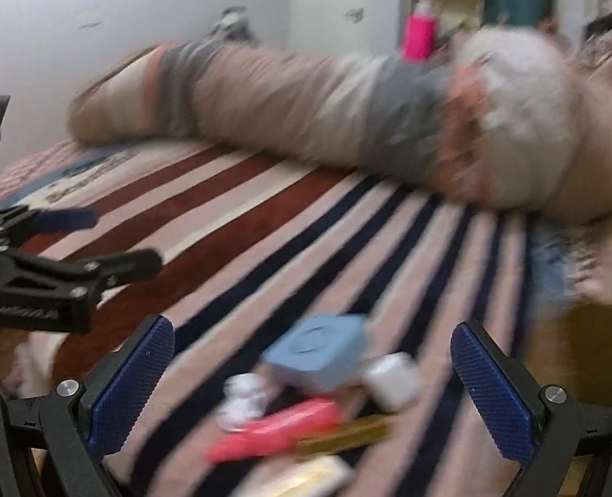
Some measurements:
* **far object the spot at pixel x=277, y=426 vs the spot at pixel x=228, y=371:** The spot at pixel x=228, y=371.
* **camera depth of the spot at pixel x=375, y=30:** 101.3 in.
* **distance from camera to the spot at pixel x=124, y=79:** 27.8 in.
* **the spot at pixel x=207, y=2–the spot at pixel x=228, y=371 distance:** 115.3 in.
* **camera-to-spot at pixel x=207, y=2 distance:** 84.3 in.
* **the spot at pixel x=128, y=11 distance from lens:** 65.3 in.
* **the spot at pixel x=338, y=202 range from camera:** 23.7 in.
